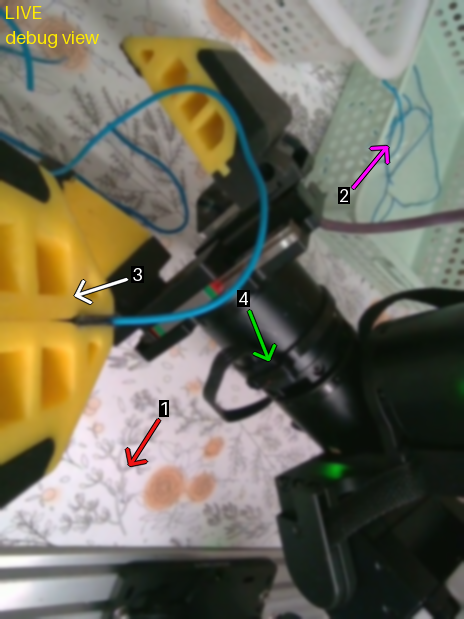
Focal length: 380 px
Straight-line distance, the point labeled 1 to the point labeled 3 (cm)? around 26.5 centimetres
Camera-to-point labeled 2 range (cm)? around 44.4 centimetres
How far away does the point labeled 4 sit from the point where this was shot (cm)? around 15.9 centimetres
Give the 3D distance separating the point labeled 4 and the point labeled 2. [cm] around 39.5 centimetres
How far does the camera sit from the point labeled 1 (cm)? around 30.2 centimetres
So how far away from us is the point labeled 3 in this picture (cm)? around 7.3 centimetres
